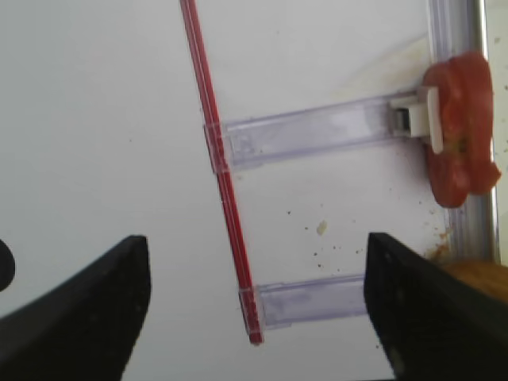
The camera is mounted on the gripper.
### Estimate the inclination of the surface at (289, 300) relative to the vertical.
90°

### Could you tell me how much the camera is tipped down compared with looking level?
73°

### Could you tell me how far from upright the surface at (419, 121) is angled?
70°

